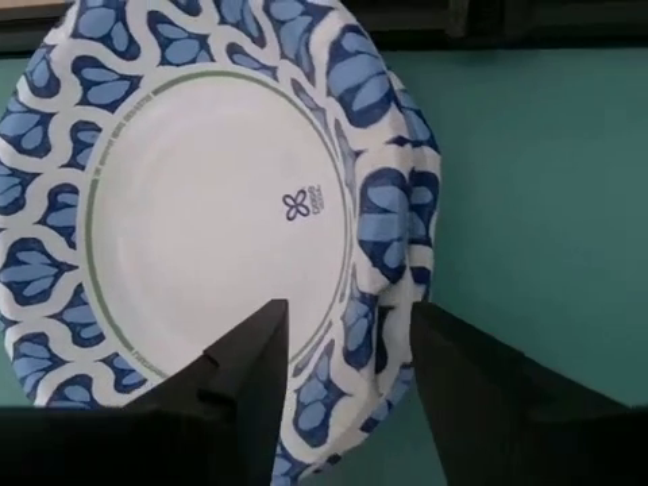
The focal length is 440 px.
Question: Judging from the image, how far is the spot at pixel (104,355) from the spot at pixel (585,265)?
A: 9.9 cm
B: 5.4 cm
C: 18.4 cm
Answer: C

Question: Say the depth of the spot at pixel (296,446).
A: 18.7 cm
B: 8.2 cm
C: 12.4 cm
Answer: C

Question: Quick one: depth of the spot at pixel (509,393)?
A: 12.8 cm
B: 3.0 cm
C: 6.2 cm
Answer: C

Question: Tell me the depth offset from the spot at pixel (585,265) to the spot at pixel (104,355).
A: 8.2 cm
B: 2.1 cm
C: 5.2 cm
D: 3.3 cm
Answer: D

